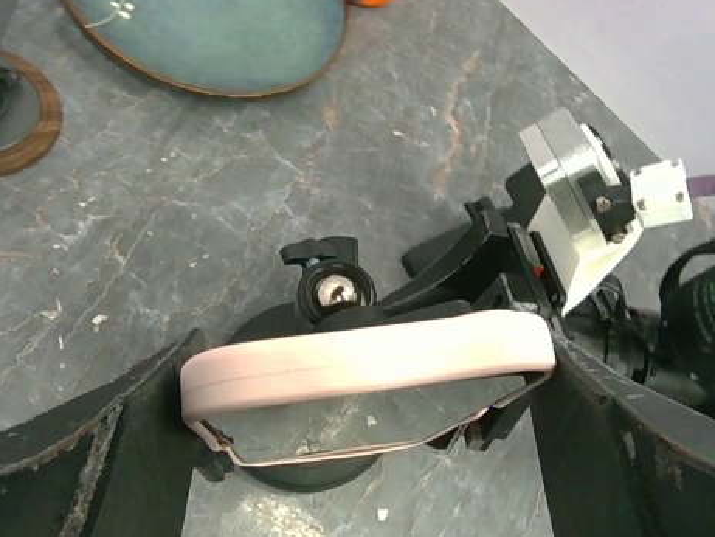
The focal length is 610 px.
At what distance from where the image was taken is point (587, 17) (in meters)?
0.610

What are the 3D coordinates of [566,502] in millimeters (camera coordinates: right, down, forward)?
(40, 45, 114)

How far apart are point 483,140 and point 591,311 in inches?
10.82

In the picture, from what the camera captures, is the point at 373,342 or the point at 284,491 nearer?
the point at 373,342

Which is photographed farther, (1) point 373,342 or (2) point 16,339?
(2) point 16,339

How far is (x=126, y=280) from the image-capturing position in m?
0.367

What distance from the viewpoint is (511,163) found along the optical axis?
527 millimetres

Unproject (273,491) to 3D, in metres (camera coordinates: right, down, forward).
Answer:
(-0.048, 0.128, 0.349)

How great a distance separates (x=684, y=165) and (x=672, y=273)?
16.34 inches

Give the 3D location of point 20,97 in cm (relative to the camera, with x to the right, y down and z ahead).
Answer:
(-20.7, -10.5, 37.9)

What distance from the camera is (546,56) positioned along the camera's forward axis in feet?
1.988

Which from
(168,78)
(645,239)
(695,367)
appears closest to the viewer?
(695,367)

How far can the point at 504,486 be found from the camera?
1.319ft

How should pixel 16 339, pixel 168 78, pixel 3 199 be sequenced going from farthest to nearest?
pixel 168 78 → pixel 3 199 → pixel 16 339

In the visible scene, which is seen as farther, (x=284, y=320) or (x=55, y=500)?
(x=284, y=320)

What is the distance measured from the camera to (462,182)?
497 mm

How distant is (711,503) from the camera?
6.4cm

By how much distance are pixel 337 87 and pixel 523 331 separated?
0.409 metres

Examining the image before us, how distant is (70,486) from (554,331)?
0.202m

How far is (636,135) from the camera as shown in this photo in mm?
611

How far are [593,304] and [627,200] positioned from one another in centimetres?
8.3

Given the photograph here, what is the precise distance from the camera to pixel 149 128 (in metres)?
0.414

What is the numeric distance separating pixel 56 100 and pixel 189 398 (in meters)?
0.347
